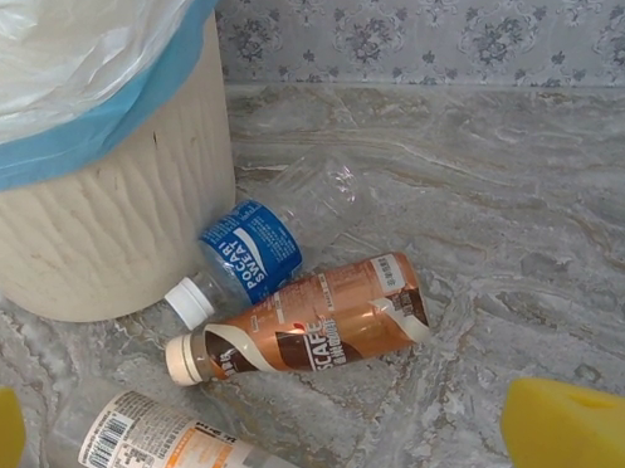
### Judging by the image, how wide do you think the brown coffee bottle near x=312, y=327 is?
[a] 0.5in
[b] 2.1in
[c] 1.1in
[b] 2.1in

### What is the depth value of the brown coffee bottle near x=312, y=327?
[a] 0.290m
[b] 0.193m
[a] 0.290m

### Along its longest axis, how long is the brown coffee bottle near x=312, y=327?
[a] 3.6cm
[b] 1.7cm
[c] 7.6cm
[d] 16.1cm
[d] 16.1cm

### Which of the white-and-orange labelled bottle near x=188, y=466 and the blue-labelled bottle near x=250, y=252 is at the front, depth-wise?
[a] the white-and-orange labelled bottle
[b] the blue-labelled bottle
[a] the white-and-orange labelled bottle

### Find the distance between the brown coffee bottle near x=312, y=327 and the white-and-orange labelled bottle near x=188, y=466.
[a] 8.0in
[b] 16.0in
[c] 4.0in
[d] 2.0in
[c] 4.0in

